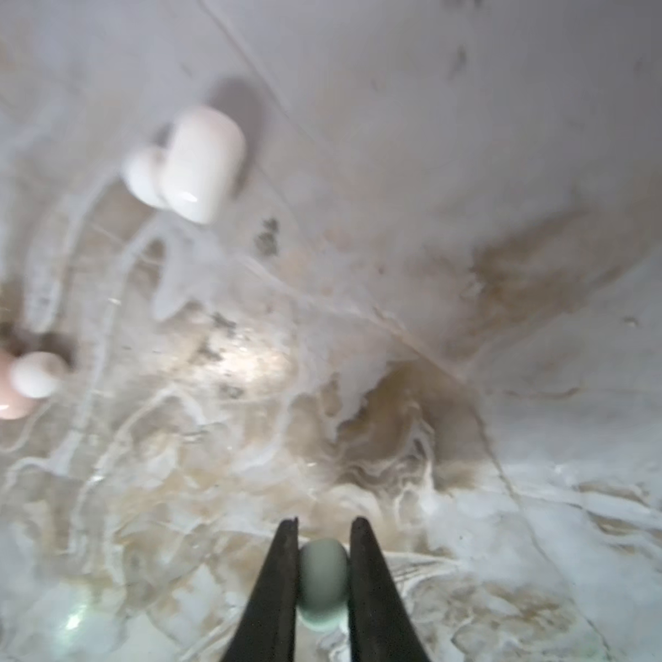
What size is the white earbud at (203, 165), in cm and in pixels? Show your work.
True size: about 2.1 cm
Edges: (150, 145), (236, 177)
Size in the image = sqrt((236 - 150)^2 + (177 - 145)^2) = 92 px
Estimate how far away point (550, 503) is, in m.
0.110
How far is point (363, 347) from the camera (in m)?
0.098
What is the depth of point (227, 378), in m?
0.107
